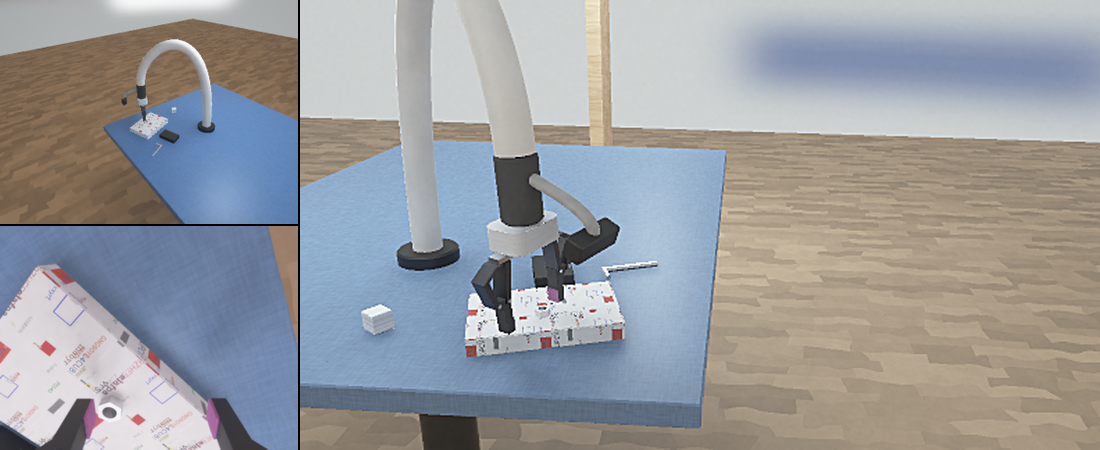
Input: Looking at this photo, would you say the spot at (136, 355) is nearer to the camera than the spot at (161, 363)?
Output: yes
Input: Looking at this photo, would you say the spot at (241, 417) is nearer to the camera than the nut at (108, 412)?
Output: no
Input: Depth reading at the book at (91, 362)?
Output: That's 5.4 in.
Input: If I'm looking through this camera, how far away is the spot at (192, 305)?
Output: 5.5 in.
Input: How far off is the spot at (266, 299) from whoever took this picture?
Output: Depth: 5.3 in.
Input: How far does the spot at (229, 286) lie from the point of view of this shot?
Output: Maybe 5.2 in.
